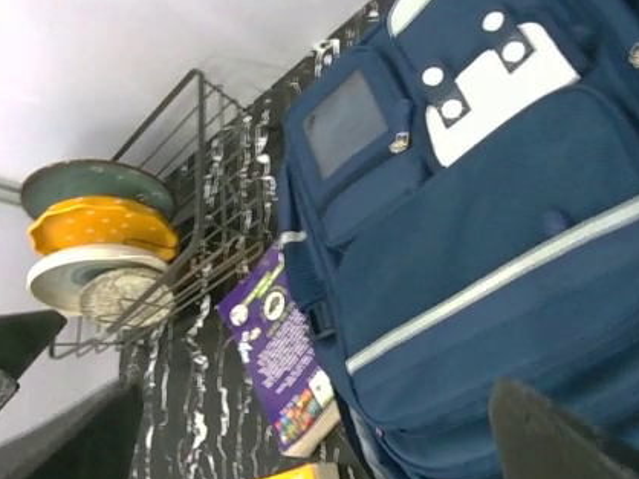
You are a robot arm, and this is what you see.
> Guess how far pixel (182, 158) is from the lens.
It's roughly 86.1 cm from the lens.
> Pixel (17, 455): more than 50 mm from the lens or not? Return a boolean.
True
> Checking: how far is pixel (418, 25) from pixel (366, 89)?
~6.0 cm
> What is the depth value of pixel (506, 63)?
It's 35.5 cm away.
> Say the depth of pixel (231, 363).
It's roughly 67.3 cm from the lens.
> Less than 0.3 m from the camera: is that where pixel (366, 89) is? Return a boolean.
False
